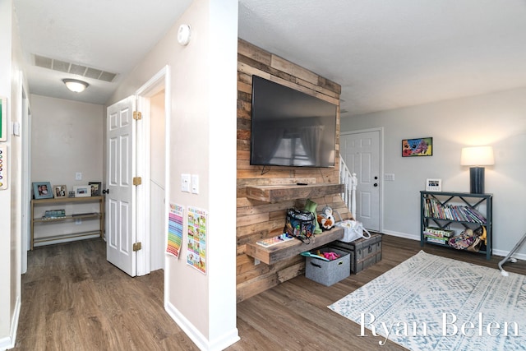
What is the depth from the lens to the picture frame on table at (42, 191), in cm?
387.9
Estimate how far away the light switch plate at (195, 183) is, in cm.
173.8
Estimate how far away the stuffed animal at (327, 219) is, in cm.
271.5
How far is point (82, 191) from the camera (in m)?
4.156
